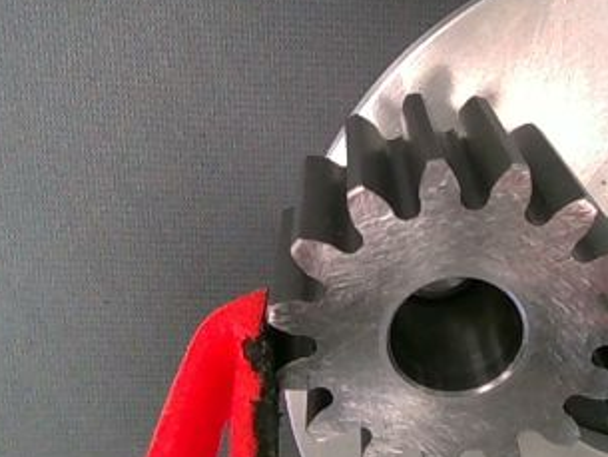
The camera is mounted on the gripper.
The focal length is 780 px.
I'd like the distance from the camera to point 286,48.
11.8 cm
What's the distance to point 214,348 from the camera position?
8.6 cm
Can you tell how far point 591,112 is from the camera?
11.0 cm
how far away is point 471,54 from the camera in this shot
10.7 cm
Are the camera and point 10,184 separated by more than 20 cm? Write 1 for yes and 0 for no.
0
